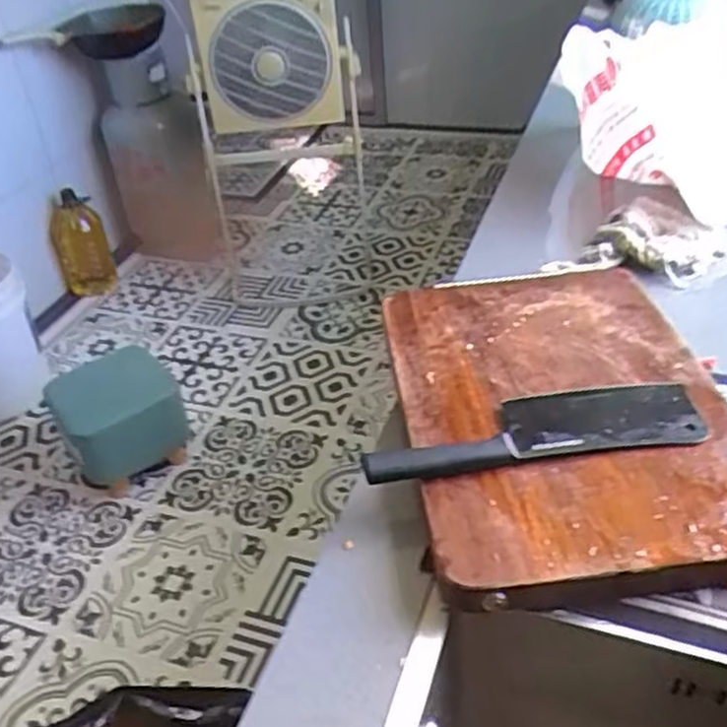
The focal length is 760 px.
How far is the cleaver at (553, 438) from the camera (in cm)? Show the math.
Endpoints: (362, 455), (698, 410)
Physical size: about 28.6 cm
Apparent size = sqrt((698 - 362)^2 + (455 - 410)^2) = 339 px
Depth = focal length * physical size / apparent size = 760 * 28.6 / 339 = 64.1 cm
